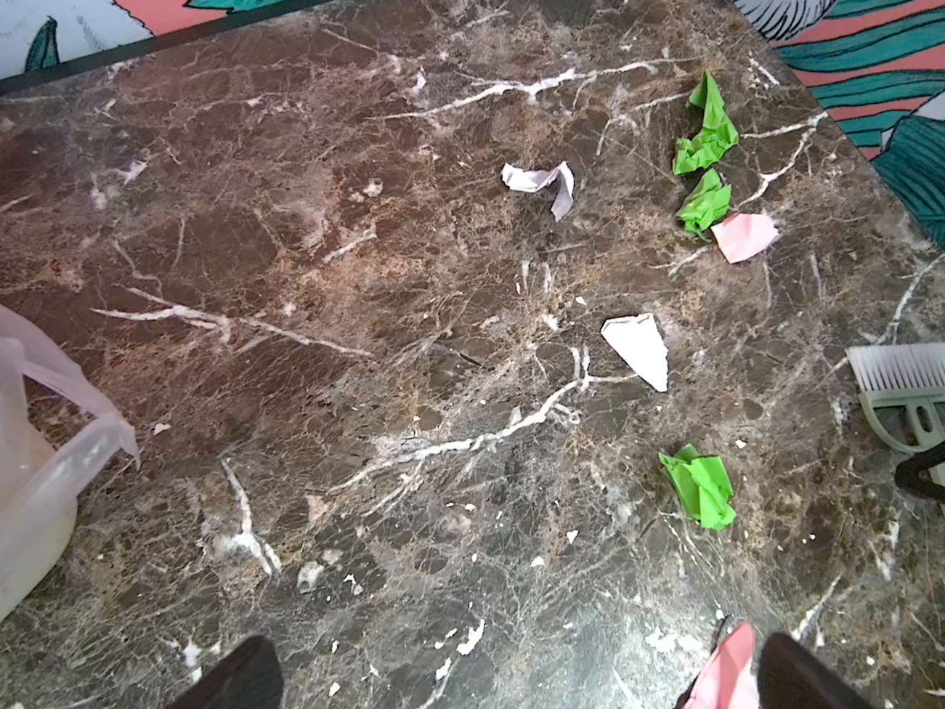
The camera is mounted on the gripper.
**Horizontal alignment with the creased pink scrap seen at 743,235 requires moving which way, left or right?**
Right.

**Would the gripper still be short of the creased pink scrap seen at 743,235 after advancing 200 mm in the direction it points?**
Yep.

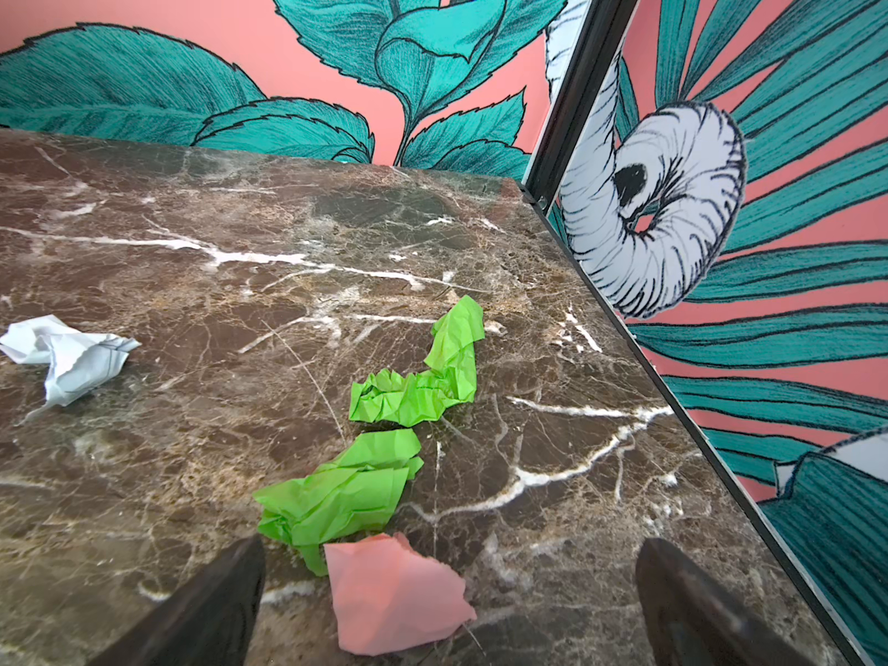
**Horizontal alignment with the bright green paper scrap seen at 343,500 requires moving which way, left or right?**
Left.

**Would the gripper still be short of the bright green paper scrap seen at 343,500 after advancing 30 mm in the direction it points?**
Yep.

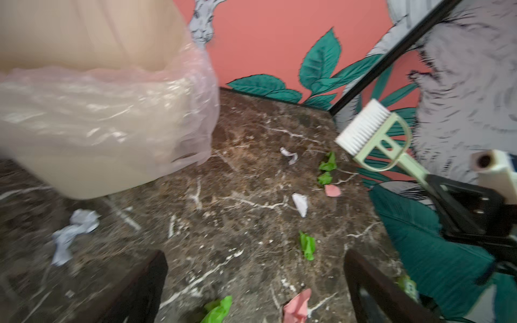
**Horizontal alignment with the creased pink scrap seen at 295,310 requires moving which way, left or right?**
Right.

**Would the gripper still be short of the white scrap seen at 299,199 after advancing 200 mm in the direction it points?**
Yep.

